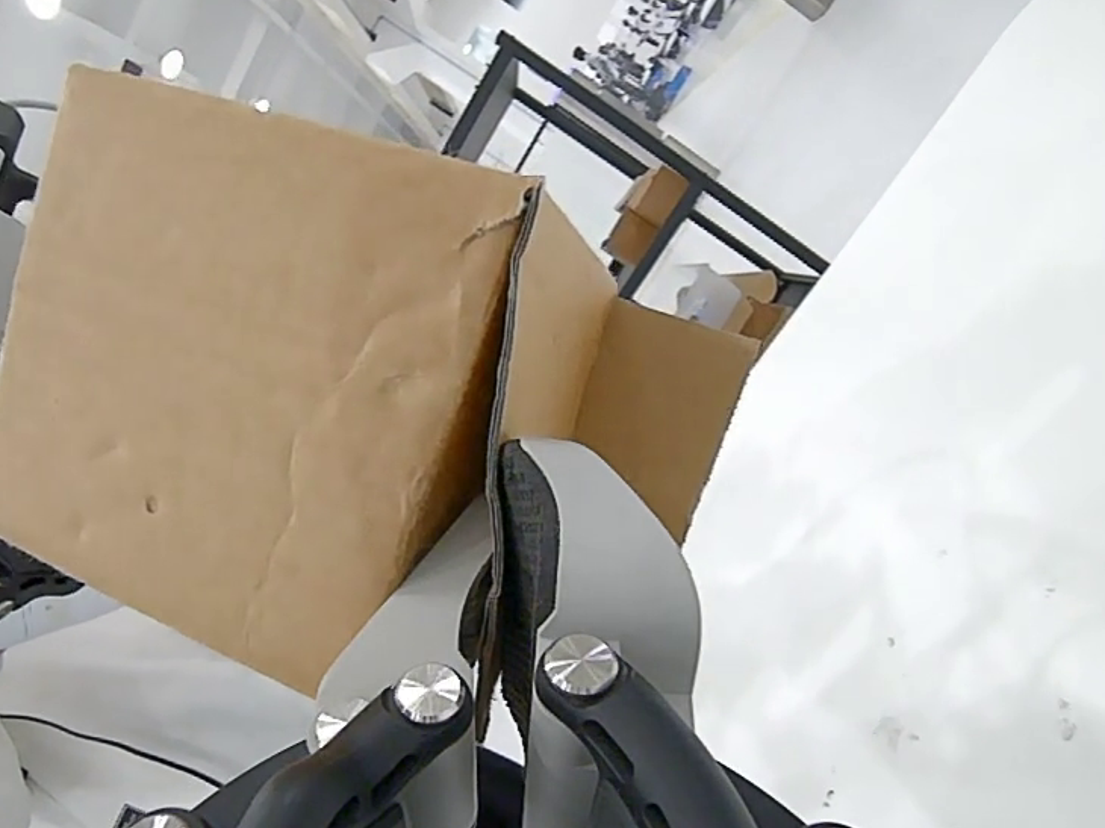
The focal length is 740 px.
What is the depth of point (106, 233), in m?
0.118
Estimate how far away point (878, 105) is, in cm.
251.1
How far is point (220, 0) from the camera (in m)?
4.873
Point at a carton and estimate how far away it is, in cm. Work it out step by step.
Location: (276, 339)
Edge pixels: (290, 685), (428, 154)
Span in the image = √((428 - 290)² + (685 - 154)²) = 549 px
Physical span ≈ 8.3 cm
Depth = focal length × physical span / span in the image = 740 × 8.3 / 549 = 11.2 cm
